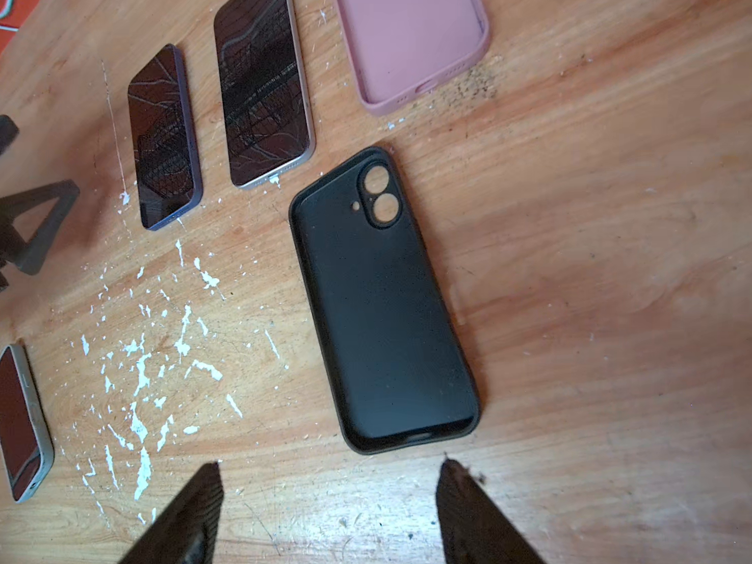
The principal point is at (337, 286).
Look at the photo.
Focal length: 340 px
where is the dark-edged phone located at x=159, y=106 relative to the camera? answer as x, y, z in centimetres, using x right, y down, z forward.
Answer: [-15.1, -14.6, 30.3]
